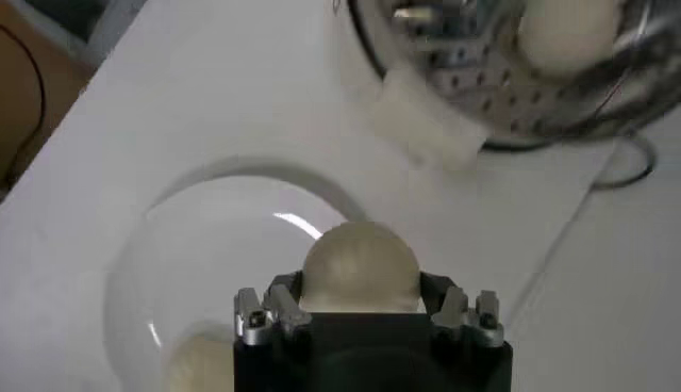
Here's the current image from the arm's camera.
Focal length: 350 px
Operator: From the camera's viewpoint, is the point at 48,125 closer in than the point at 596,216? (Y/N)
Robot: N.
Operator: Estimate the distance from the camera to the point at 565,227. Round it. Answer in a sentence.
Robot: From the lens, the point at 565,227 is about 49 centimetres away.
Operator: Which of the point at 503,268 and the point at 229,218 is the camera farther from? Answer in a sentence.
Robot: Of the point at 503,268 and the point at 229,218, the camera is farther from the point at 503,268.
